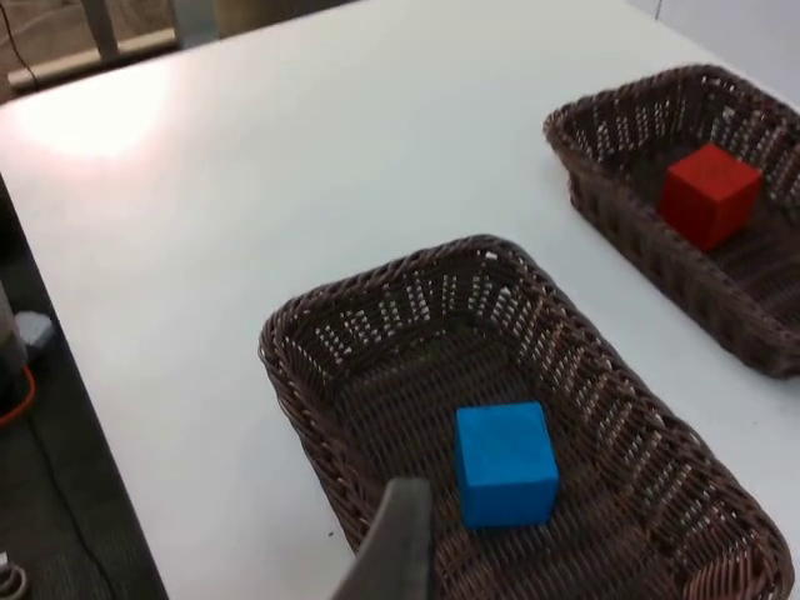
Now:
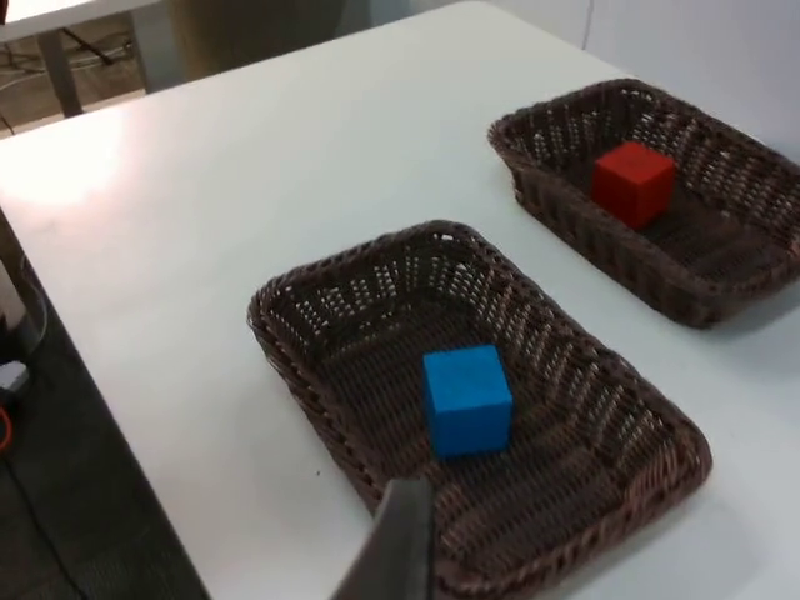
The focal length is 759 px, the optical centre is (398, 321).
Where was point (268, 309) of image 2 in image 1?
[283, 336]
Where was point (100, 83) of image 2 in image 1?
[137, 16]
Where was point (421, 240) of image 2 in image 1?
[462, 258]
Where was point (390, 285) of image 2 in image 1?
[423, 308]
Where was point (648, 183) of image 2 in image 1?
[729, 200]
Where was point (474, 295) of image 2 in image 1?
[518, 325]
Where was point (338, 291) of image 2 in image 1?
[363, 314]
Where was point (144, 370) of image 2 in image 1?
[144, 392]
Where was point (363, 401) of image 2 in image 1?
[384, 449]
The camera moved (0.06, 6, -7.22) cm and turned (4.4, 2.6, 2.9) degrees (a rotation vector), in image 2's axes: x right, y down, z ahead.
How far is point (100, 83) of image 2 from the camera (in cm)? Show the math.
Same point in image 1: (137, 16)
Lens distortion: small
With the camera's turn undone = (137, 16) rotated by (-4.4, -2.6, -2.9) degrees = (92, 91)
Parallax in x = 92 - 100 = -8 px, too small to triangulate
Depth ≈ 250.4 cm
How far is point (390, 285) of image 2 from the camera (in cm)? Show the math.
Same point in image 1: (423, 308)
Lens distortion: small
With the camera's turn undone = (423, 308) rotated by (-4.4, -2.6, -2.9) degrees = (389, 366)
Parallax in y = 366 - 285 = 81 px
Pixels from centre = 366 - 321 = 45 px
Depth = (focal length × move down - pixels from centre × move ahead) / parallax = (759 × 6 - 45 × (-7.22)) / 81 = (4554 - (-324.9)) / 81 = 4878.9 / 81 = 60.2 cm
